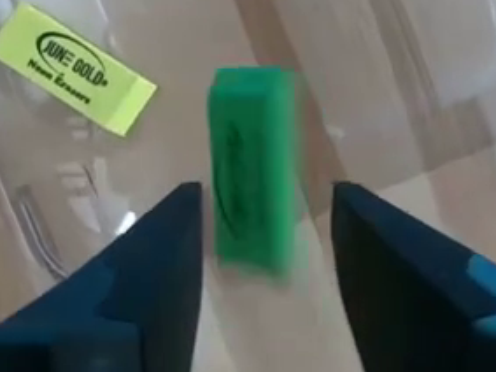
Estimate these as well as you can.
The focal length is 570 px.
Query: Along whichever side is longest, how long is the yellow labelled eraser (meters)? Roughly is fine.
Result: about 0.05 m
Query: is the yellow labelled eraser thinner than 0.05 m across
Return a boolean.
Result: true
Query: What's the distance from my viewpoint to the yellow labelled eraser (meters)? Roughly is fine.
Result: about 0.18 m
